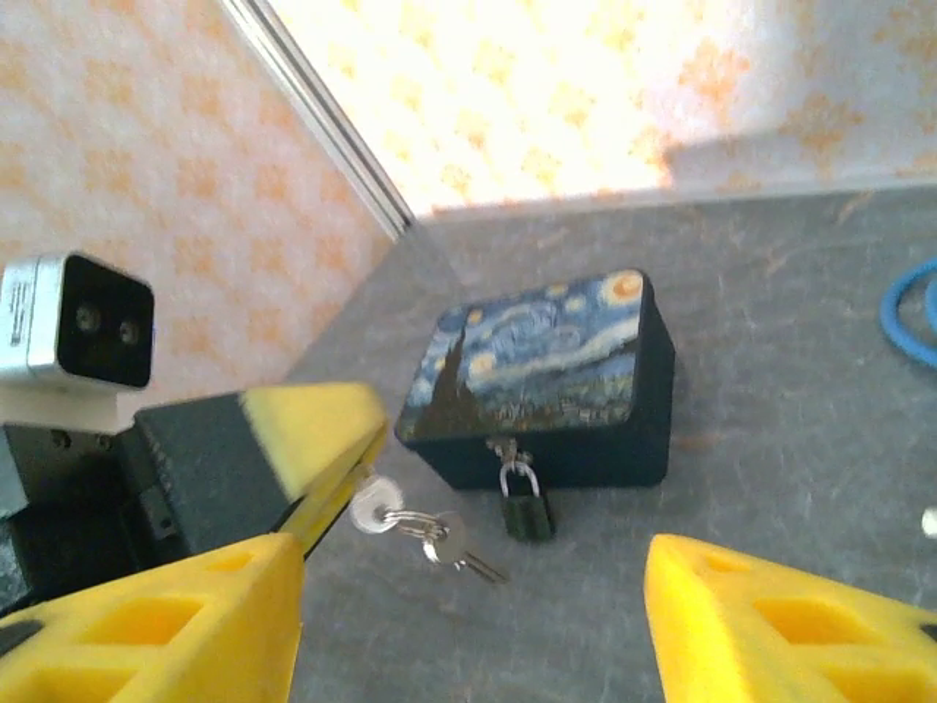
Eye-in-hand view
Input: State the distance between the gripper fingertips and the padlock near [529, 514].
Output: Around 28.8 cm, I'd say.
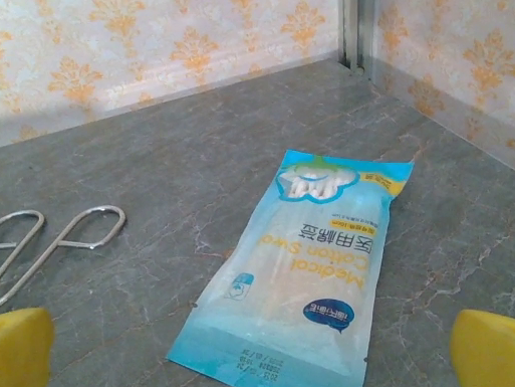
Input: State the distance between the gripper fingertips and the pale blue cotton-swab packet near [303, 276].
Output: Around 12.1 cm, I'd say.
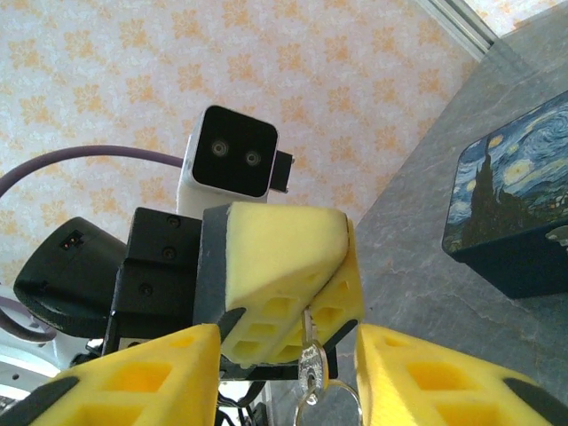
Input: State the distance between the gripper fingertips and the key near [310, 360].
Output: Around 1.0 cm, I'd say.
